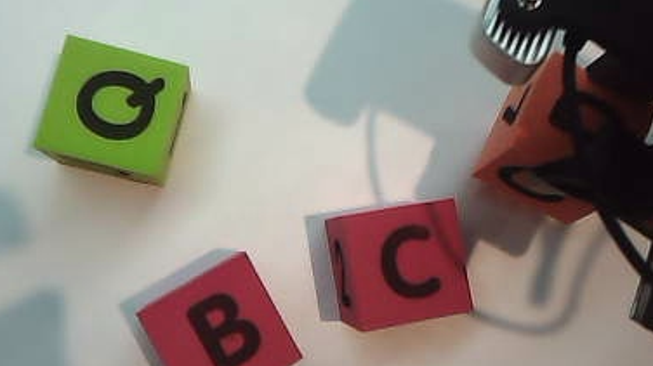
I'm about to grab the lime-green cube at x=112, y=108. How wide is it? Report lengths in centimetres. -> Somewhere near 5.5 centimetres.
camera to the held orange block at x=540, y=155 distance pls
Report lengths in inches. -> I'd say 12.7 inches.
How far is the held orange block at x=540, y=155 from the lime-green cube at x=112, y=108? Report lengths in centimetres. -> Somewhere around 17.8 centimetres.
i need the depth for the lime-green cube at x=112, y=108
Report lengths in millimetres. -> Approximately 328 millimetres.
